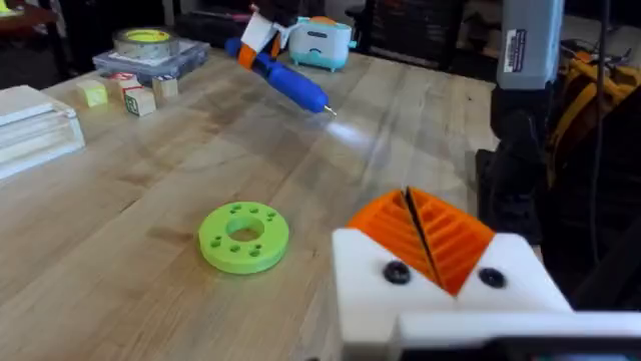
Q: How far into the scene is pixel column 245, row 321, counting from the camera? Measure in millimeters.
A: 306
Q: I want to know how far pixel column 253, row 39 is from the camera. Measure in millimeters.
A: 560
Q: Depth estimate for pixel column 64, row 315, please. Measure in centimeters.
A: 29.2
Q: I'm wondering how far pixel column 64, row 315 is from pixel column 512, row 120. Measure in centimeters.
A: 49.4
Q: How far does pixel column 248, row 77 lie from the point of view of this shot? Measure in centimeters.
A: 74.2
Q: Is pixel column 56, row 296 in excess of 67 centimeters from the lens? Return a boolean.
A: False
